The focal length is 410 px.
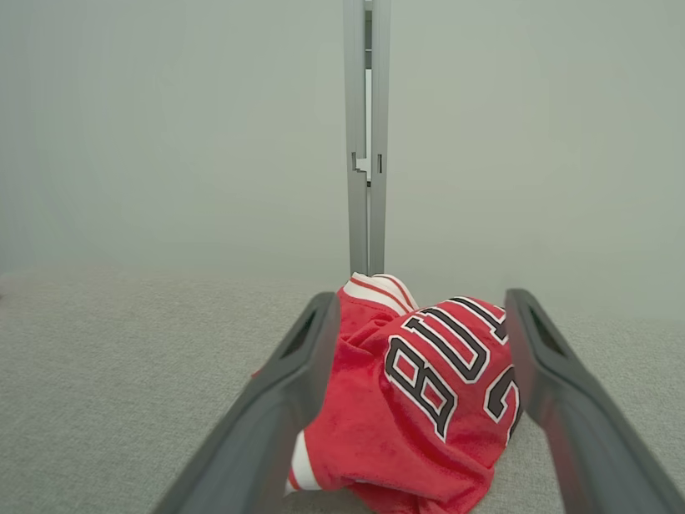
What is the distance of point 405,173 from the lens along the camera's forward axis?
79.9 centimetres

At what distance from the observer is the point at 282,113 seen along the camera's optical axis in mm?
829

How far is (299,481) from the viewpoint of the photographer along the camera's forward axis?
0.220 m

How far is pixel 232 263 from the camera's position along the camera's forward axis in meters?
0.978

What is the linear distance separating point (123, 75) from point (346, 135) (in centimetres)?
47.0

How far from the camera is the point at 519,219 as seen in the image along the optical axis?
0.762 m

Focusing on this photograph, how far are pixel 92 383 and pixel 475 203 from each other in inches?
25.73

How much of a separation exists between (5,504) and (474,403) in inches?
11.69

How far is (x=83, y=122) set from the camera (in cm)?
96.0

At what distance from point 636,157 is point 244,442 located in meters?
0.828

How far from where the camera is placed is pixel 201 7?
80.5 centimetres

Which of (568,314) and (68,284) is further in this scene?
(68,284)

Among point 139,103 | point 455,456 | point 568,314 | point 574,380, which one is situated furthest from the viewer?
point 139,103

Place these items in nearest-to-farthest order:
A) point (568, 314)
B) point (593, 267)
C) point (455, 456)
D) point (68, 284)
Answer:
point (455, 456) → point (568, 314) → point (68, 284) → point (593, 267)

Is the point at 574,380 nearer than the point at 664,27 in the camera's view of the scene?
Yes

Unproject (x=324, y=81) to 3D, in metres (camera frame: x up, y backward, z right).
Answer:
(0.324, -0.786, -0.032)

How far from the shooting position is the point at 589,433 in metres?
0.061

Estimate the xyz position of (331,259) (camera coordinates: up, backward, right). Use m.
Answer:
(-0.006, -0.907, -0.021)

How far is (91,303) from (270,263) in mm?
454

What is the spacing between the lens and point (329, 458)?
0.728 ft

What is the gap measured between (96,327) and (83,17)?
2.389ft

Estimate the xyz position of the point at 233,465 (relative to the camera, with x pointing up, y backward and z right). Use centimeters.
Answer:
(-3.2, -6.6, -1.7)

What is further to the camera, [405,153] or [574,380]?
[405,153]
